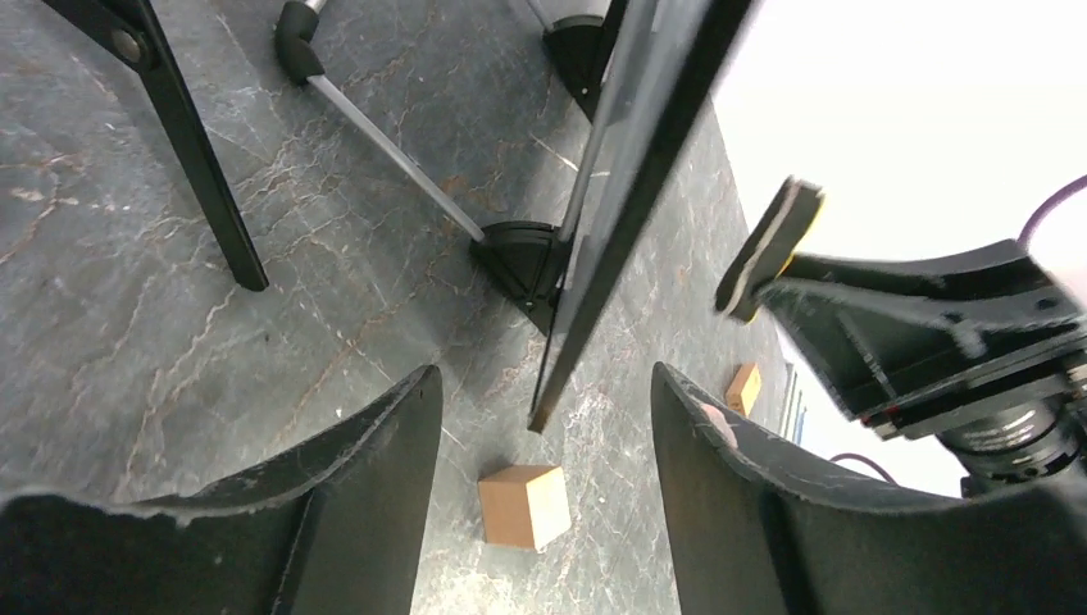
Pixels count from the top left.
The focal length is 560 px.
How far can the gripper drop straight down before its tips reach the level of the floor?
69 mm
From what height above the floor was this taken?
155 mm
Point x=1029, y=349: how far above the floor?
191 mm
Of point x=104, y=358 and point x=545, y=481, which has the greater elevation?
Point x=545, y=481
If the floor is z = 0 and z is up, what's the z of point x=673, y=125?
129 mm
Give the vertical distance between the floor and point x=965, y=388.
168 mm
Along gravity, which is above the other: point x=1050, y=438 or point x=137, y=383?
Point x=1050, y=438
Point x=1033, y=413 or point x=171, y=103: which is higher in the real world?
Point x=1033, y=413
